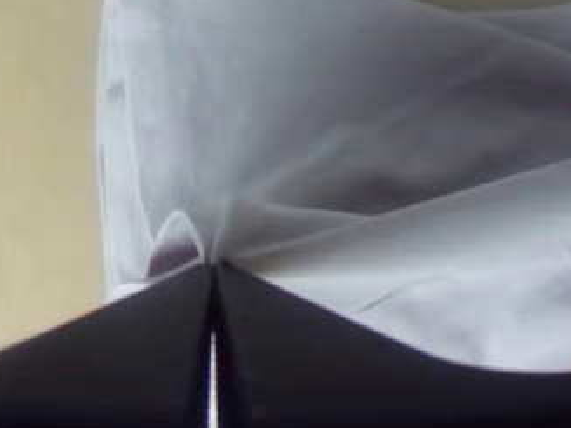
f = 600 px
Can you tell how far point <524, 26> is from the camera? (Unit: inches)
Approximately 12.4 in
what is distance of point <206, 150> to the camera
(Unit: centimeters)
Approximately 21.4 cm
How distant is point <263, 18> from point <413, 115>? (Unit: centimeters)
Approximately 7.4 cm
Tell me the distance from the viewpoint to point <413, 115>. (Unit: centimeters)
Approximately 24.6 cm
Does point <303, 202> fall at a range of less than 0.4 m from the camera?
Yep
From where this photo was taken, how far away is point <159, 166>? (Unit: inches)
Approximately 8.6 in
